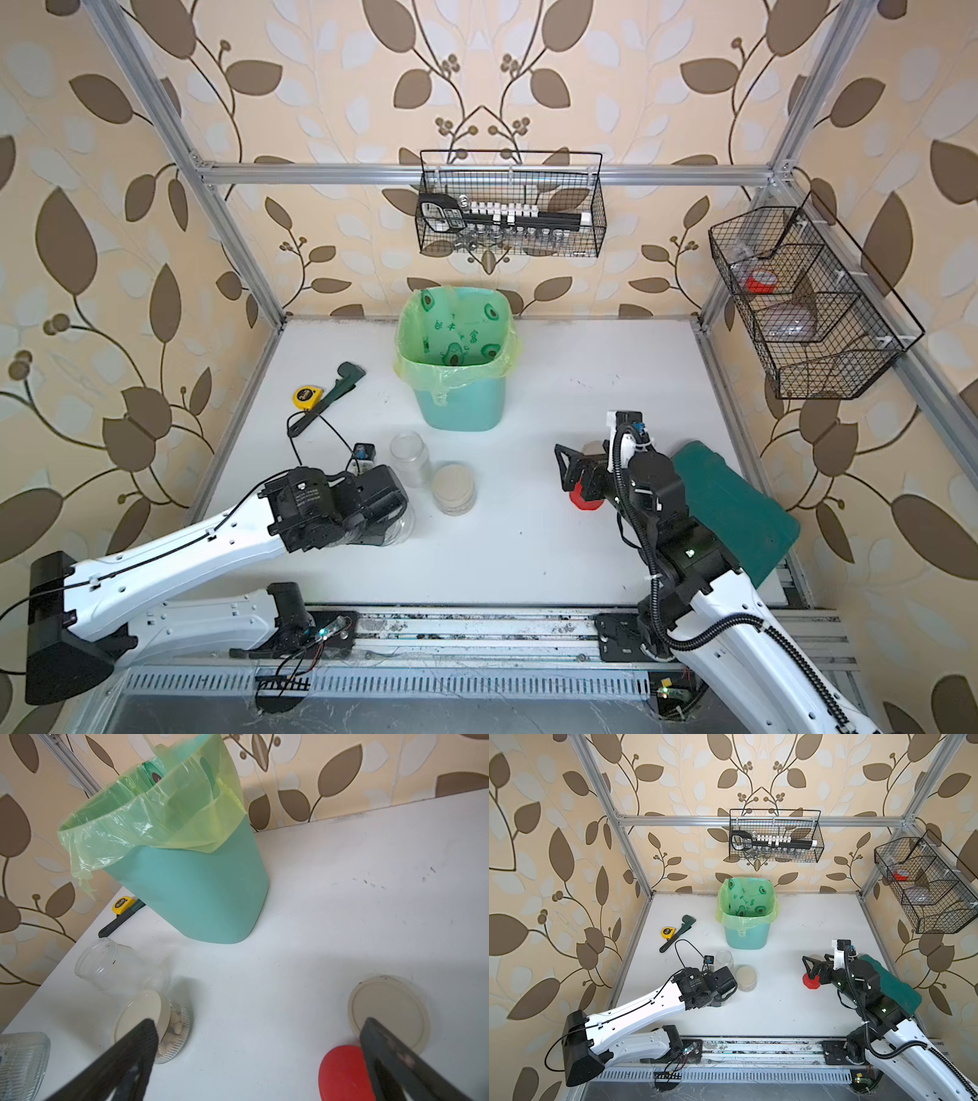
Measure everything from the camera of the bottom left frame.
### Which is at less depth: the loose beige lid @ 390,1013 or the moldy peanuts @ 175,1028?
The loose beige lid

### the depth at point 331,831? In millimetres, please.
Approx. 478 millimetres

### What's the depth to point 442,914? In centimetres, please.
Approx. 27.4 centimetres

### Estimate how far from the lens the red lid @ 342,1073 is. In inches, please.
Approx. 7.9 inches

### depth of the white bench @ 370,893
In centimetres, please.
Approx. 34.0 centimetres

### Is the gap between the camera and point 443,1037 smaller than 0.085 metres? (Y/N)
N

